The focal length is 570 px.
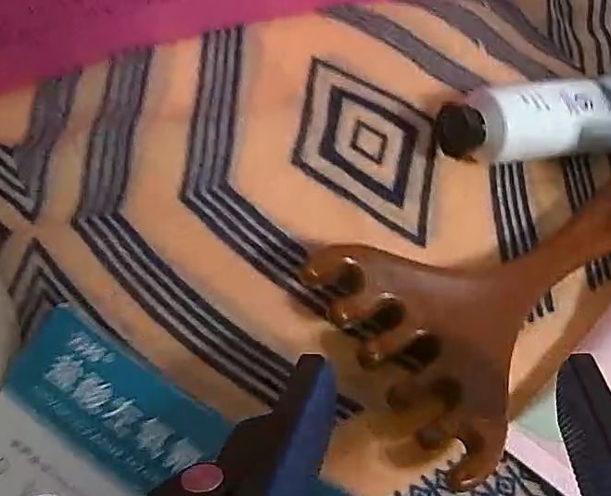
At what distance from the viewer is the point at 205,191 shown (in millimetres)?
153

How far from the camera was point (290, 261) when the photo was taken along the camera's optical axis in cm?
14.8

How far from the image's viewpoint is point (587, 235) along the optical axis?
15.1 cm

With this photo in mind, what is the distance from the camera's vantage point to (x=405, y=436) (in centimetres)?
13.1

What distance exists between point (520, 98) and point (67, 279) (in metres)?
0.135

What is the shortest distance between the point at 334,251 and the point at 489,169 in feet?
0.205

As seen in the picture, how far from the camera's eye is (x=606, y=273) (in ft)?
0.517

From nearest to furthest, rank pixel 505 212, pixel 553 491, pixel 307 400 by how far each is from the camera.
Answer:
pixel 307 400 → pixel 553 491 → pixel 505 212

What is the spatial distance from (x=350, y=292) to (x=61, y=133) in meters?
0.095

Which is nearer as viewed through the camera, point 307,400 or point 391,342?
point 307,400

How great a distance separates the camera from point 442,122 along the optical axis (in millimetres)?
163

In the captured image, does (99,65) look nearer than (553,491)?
No

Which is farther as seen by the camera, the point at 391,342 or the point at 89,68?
the point at 89,68

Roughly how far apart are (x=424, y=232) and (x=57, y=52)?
0.123 meters

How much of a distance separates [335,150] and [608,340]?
3.68 inches

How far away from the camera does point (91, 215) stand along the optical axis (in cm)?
14.5

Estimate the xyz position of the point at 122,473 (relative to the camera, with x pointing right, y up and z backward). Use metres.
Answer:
(-0.041, -0.048, -0.113)

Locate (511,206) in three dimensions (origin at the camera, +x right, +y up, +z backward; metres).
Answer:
(0.062, 0.013, -0.165)

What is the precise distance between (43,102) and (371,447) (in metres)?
0.134

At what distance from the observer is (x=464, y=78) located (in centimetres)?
18.4

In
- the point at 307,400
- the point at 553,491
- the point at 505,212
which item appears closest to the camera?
the point at 307,400

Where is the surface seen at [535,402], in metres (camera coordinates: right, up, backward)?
(0.057, -0.041, -0.134)

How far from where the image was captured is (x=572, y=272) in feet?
0.493
